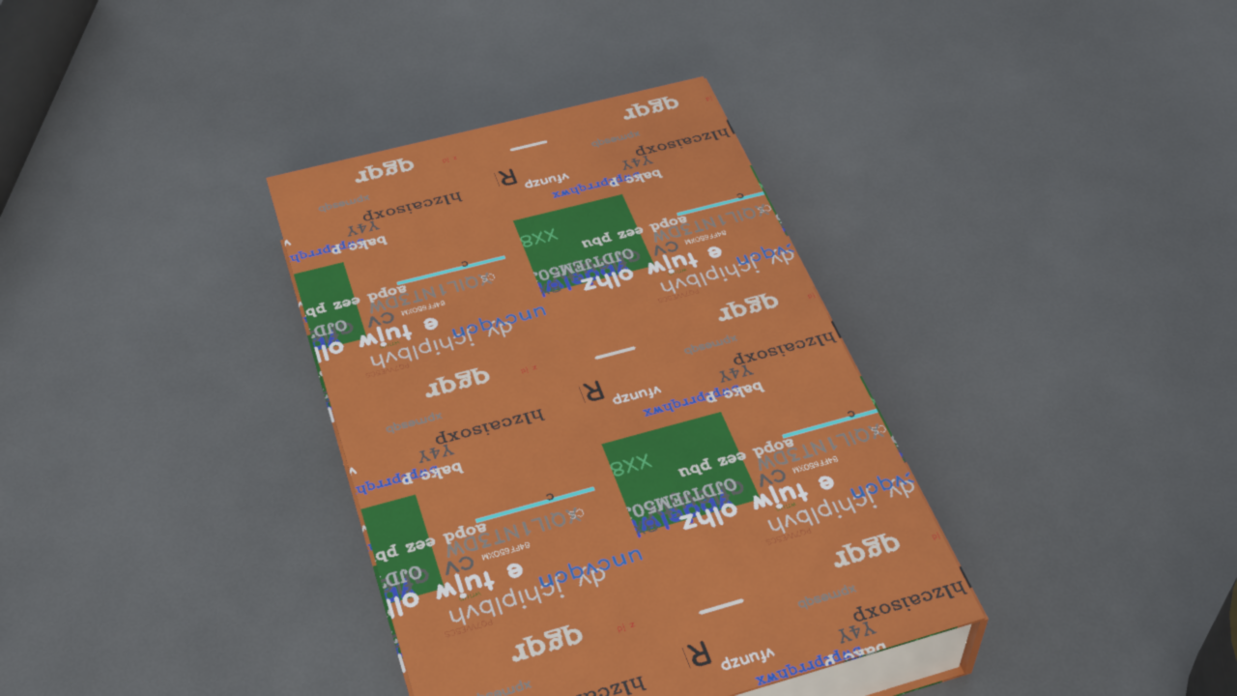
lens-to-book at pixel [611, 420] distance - 43 centimetres
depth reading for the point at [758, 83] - 54 centimetres
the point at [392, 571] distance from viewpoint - 41 centimetres
